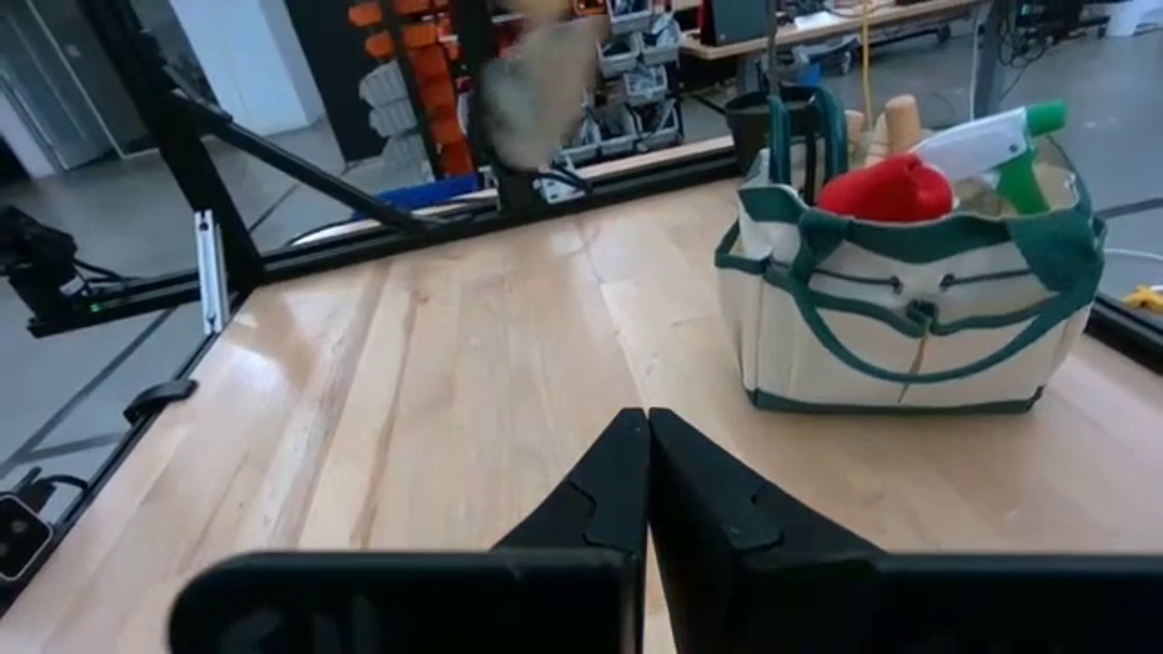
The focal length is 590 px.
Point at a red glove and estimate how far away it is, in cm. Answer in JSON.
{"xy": [898, 191], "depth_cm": 28.1}
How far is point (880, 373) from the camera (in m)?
0.29
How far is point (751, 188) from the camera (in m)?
0.33
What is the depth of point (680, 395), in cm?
42.1
